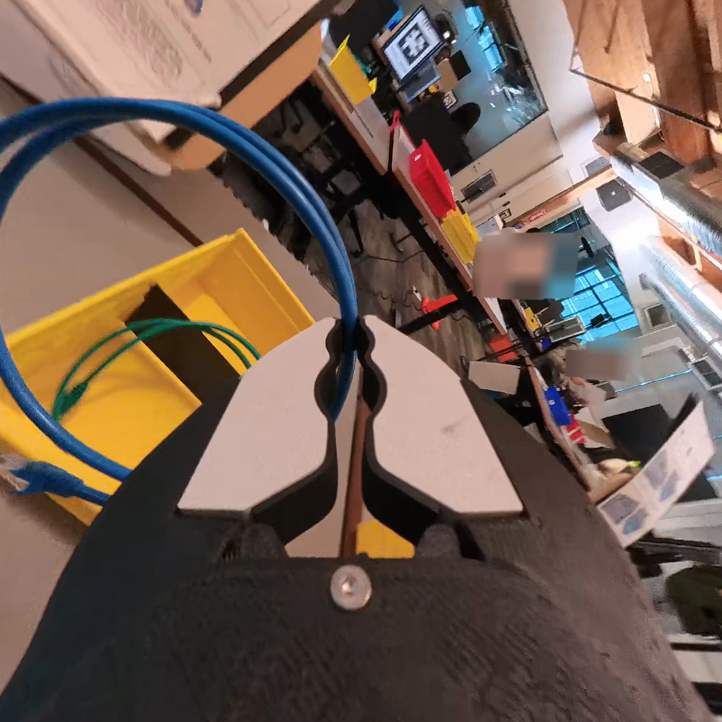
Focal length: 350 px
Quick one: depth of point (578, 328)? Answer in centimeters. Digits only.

339.8

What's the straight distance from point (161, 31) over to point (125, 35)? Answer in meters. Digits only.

0.033

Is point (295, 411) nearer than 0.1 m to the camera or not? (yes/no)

Yes.

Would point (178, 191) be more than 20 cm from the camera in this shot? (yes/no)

Yes.

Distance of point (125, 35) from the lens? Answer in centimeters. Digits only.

31.5

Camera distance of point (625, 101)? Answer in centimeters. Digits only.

485.4

